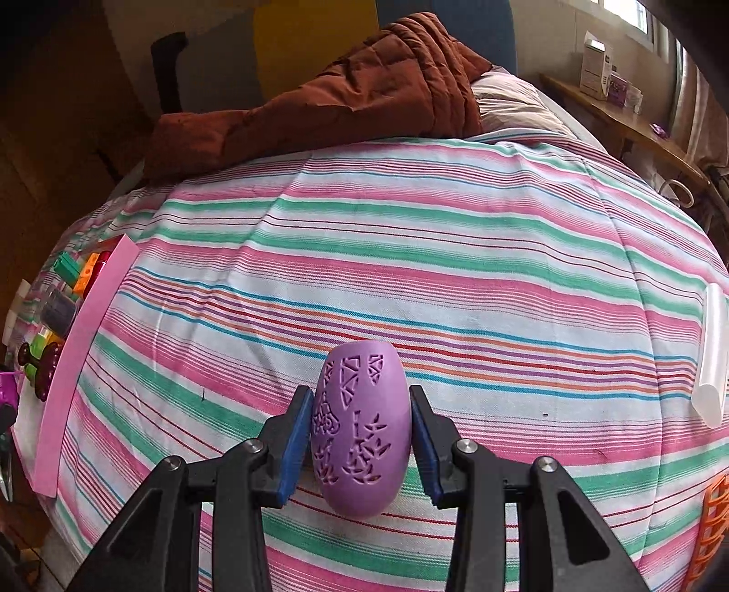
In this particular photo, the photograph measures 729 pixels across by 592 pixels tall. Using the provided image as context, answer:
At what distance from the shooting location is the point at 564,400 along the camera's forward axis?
117 mm

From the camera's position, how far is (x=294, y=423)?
92 mm

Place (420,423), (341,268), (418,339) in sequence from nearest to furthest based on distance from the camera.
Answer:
(420,423) → (418,339) → (341,268)

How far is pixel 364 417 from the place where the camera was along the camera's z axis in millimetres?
96

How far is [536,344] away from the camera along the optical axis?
0.453 ft

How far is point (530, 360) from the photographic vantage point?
13.4 centimetres

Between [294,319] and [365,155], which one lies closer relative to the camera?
[294,319]

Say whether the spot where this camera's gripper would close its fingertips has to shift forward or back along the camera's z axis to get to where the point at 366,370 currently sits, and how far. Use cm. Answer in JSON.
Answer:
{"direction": "back", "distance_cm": 2.4}

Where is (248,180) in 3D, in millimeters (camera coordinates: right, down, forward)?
(-124, -155, 272)

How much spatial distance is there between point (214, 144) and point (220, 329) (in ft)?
0.90

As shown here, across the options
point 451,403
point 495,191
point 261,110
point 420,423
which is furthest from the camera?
point 261,110

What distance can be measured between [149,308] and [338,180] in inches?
8.21

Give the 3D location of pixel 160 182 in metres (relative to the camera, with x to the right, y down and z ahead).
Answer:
(-0.336, -0.229, 0.345)

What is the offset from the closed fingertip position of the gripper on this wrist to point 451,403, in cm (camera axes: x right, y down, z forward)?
(4.6, 0.7, 0.1)

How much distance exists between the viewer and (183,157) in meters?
0.28

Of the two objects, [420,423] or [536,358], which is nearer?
[420,423]

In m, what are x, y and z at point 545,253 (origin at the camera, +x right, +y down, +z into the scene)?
(0.136, -0.047, 0.166)

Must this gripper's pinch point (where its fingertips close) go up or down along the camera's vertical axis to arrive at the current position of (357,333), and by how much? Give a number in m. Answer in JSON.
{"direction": "up", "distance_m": 0.027}

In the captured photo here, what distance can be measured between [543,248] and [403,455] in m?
0.17

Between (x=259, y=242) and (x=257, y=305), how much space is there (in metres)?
0.06

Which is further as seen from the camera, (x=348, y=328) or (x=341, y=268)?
(x=341, y=268)

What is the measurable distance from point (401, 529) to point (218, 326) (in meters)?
0.16

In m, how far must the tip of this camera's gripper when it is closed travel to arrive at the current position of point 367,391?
0.03

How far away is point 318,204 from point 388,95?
0.17m

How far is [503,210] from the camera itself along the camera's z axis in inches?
7.56

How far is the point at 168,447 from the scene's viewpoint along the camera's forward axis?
130mm

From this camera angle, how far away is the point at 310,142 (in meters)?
0.28
